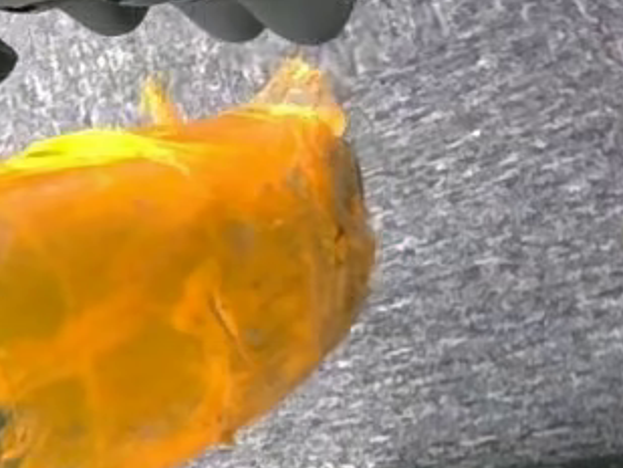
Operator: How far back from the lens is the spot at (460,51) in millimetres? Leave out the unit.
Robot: 647
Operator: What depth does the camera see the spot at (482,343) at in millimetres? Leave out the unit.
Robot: 639
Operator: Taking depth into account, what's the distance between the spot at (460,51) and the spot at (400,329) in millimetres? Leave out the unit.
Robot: 202
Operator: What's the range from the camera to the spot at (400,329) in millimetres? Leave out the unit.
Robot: 664
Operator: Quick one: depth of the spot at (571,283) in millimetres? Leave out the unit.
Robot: 615
